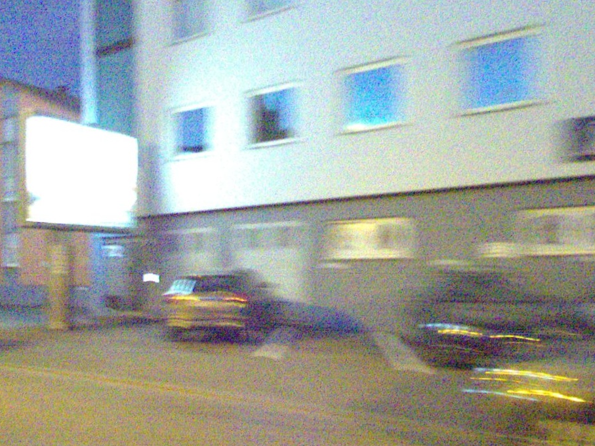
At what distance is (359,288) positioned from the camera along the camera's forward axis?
1593 cm

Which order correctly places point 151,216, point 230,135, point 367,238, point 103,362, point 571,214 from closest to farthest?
1. point 103,362
2. point 571,214
3. point 367,238
4. point 230,135
5. point 151,216

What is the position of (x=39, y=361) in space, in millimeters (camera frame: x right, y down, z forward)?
(-4562, 2403, 10978)

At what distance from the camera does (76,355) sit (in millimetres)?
11623

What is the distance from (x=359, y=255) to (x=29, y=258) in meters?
18.4

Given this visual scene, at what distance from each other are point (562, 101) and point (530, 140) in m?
0.85

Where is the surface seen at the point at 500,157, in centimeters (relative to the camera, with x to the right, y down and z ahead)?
(399, -125, 1437)

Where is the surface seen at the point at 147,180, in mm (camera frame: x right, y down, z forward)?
(-4484, -1250, 19284)

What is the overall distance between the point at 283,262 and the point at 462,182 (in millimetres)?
4681

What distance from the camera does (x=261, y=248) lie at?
1735 centimetres

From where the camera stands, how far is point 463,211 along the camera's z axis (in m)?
14.9

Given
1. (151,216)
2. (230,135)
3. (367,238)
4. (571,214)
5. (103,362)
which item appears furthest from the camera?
(151,216)

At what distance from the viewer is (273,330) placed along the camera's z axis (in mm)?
15172

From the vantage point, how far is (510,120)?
14308mm

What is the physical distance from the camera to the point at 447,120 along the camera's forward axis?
15.0 meters

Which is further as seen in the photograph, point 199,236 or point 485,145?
point 199,236

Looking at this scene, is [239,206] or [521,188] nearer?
[521,188]

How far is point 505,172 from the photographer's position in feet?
46.9

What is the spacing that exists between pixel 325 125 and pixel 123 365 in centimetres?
816

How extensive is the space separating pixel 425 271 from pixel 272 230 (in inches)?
212

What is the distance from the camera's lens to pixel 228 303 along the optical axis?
12798mm

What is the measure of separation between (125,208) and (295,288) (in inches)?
210

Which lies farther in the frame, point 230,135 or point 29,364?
point 230,135
